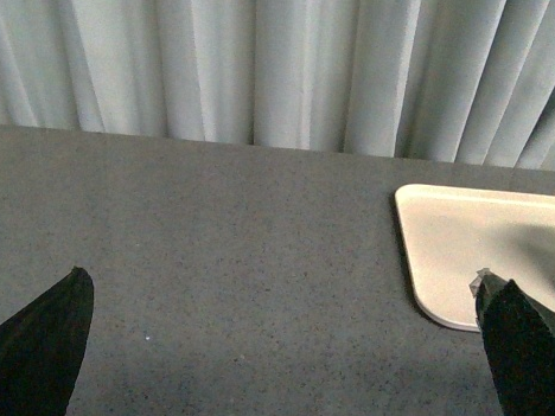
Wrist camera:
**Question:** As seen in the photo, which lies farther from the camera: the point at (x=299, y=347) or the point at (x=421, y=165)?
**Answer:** The point at (x=421, y=165) is deeper.

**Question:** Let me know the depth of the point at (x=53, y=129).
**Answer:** Maybe 73.4 cm.

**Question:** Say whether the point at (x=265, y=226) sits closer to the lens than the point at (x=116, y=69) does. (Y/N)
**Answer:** Y

